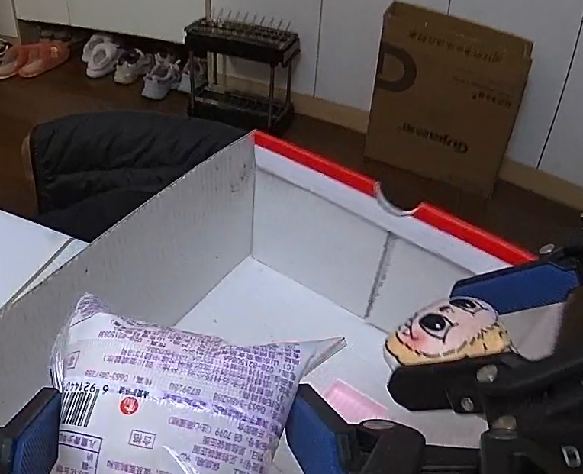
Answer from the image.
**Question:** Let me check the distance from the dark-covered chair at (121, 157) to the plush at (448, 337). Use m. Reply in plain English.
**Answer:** They're about 0.37 meters apart.

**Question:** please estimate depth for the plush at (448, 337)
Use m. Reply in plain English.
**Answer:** Close to 0.20 meters.

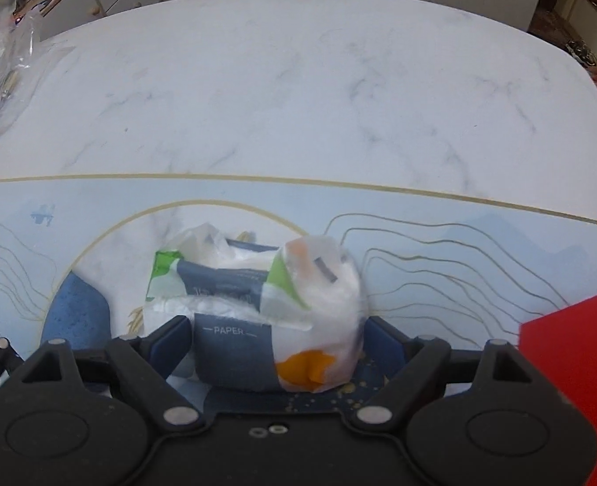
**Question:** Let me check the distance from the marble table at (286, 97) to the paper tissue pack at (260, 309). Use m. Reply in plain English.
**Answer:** They're about 0.19 meters apart.

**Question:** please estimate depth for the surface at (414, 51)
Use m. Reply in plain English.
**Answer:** Close to 0.27 meters.

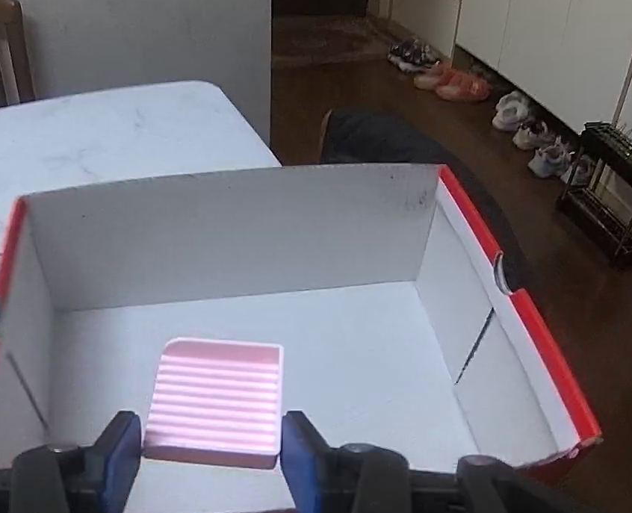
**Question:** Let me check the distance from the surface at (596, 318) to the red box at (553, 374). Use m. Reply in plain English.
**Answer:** They're about 1.44 meters apart.

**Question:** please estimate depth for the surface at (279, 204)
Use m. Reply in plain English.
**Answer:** Close to 0.36 meters.

